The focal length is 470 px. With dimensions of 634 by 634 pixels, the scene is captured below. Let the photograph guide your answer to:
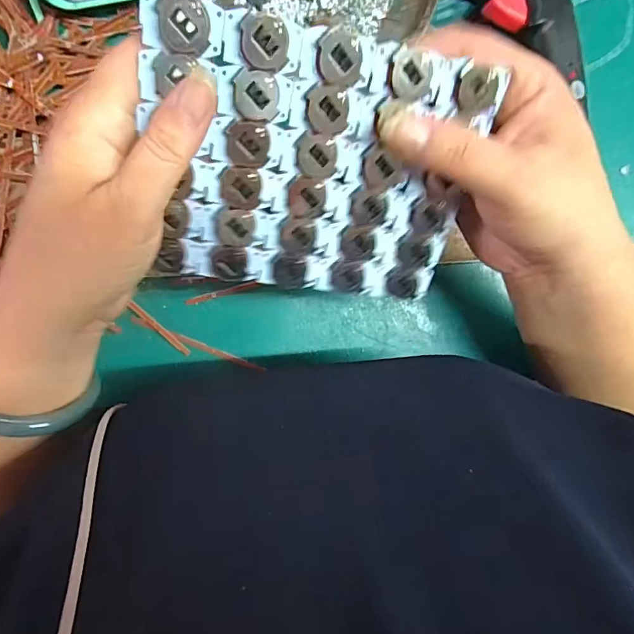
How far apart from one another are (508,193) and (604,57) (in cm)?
22.9

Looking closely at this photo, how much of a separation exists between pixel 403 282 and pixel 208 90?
131 mm

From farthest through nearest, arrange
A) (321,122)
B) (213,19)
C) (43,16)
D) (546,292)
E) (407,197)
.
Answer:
1. (43,16)
2. (546,292)
3. (407,197)
4. (321,122)
5. (213,19)

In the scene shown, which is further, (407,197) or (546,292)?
(546,292)

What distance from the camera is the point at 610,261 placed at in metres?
0.236

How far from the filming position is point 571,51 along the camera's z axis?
0.313 meters

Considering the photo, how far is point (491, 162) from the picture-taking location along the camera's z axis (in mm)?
197

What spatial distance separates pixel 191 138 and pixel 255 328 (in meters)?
0.162

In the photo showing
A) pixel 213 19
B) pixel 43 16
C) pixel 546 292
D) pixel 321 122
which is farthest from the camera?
pixel 43 16

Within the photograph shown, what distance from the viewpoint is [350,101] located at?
199 mm

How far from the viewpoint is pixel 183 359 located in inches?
11.98

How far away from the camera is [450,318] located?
1.127 feet

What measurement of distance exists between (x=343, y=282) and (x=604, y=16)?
0.284m

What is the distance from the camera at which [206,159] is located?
7.70 inches

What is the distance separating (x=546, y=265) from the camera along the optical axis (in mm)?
237

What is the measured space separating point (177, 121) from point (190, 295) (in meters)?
0.153

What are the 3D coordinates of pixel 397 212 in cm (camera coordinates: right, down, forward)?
(3.5, -4.9, 22.9)

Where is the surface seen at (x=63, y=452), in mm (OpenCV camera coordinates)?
(-104, 55, 178)

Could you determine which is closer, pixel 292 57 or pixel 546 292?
pixel 292 57

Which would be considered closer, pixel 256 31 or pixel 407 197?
pixel 256 31

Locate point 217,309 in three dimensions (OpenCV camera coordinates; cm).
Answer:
(-7.0, -0.4, 31.0)

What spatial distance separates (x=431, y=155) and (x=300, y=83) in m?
0.060

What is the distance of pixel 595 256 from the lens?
0.753 feet
